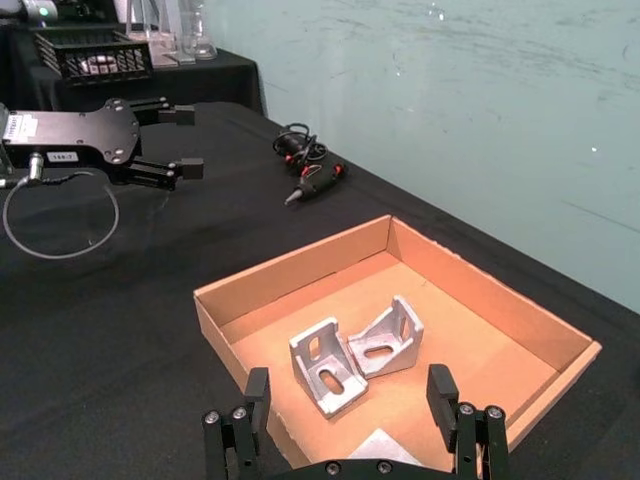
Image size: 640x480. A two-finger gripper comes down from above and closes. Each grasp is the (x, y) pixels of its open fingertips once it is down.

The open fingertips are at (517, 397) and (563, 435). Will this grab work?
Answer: Yes

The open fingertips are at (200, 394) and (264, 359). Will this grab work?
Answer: Yes

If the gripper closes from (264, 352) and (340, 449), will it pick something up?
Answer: No

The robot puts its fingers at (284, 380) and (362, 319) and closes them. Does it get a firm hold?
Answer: Yes

